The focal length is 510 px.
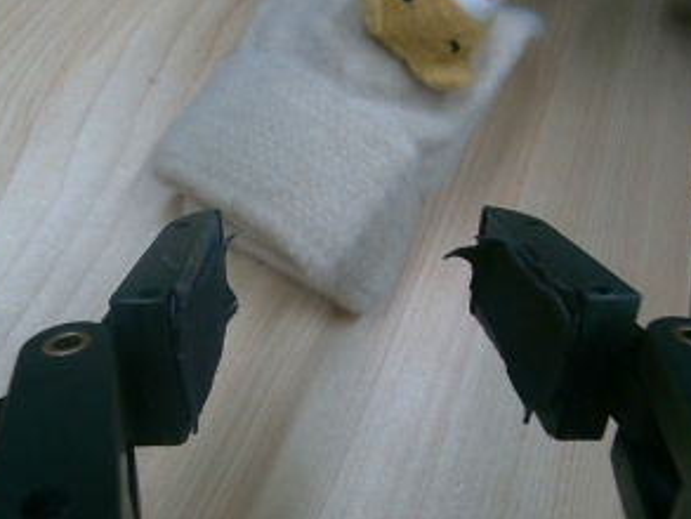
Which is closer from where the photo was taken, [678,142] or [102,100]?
[102,100]

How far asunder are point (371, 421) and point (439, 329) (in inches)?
1.64

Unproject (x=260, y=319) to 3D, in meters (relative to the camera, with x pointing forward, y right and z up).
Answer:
(0.167, -0.028, -0.020)

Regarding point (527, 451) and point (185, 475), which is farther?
point (527, 451)

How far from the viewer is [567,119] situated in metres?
0.25

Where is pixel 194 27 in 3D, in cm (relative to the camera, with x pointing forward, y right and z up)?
(21.2, -6.4, 9.8)

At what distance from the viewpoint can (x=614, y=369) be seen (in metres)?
0.08

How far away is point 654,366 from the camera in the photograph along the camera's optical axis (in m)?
0.07

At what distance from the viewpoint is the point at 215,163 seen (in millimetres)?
166

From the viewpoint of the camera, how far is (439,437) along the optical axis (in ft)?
0.55

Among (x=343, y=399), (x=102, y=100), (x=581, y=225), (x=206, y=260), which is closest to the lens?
(x=206, y=260)

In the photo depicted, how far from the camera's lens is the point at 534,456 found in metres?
0.17

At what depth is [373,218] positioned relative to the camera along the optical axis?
6.78 inches

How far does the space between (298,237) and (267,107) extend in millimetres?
49

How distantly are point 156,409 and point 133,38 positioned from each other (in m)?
0.18

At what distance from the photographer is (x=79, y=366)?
2.55 inches

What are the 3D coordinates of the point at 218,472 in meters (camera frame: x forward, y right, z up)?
(0.145, -0.037, -0.061)

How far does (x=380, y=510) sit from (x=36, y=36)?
21.0 centimetres

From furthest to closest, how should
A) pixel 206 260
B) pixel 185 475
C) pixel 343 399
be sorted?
pixel 343 399 → pixel 185 475 → pixel 206 260

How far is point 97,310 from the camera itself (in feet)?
0.51

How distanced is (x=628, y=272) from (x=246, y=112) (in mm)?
166

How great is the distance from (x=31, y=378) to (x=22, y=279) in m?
0.11

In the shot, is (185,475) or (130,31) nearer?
(185,475)
